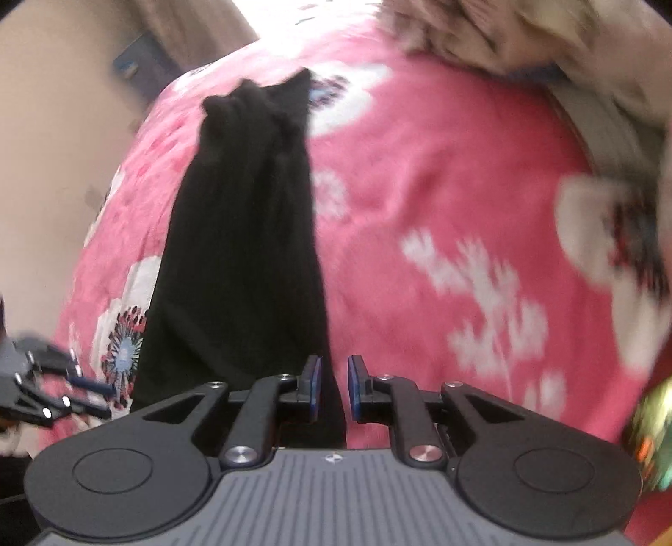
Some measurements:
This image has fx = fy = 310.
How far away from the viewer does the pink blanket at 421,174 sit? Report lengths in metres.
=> It's 0.283 m away.
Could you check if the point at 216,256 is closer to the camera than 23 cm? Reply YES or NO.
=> NO
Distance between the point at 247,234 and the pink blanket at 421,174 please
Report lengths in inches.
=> It's about 7.2 in.
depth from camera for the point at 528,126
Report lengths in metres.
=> That's 0.270 m.
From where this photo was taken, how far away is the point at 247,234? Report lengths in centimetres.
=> Approximately 31.4 cm.
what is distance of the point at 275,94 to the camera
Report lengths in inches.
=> Depth: 17.7 in.
